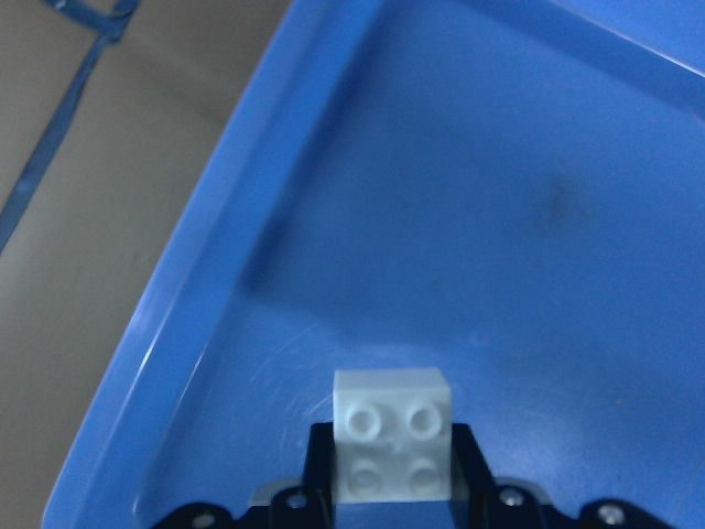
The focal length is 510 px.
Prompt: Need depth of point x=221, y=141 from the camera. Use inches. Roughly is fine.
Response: approximately 8 in

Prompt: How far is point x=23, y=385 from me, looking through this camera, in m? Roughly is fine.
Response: approximately 0.24 m

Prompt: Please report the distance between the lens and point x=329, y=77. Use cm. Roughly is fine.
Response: approximately 22 cm

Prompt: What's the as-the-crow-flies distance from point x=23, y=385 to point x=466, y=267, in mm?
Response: approximately 211 mm

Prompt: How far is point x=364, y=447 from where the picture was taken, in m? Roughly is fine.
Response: approximately 0.14 m

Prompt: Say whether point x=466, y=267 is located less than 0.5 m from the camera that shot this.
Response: yes

